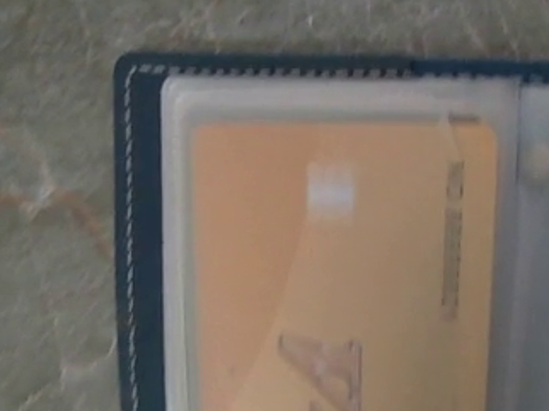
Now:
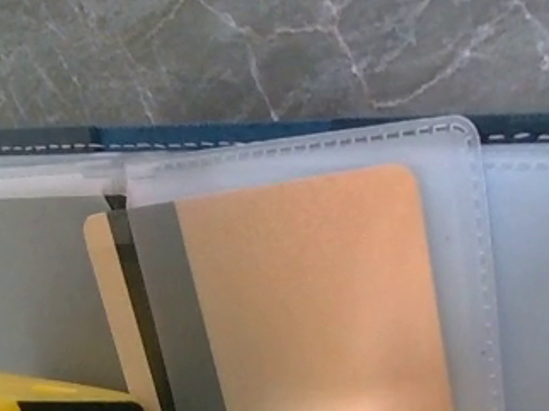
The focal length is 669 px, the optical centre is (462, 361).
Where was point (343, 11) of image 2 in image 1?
out of view
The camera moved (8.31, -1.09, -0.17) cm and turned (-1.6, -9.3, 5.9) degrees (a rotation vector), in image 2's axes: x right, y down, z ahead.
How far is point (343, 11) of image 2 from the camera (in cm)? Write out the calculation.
Same point in image 1: out of view, so can't triangulate
Depth by eye ≈ 8.7 cm
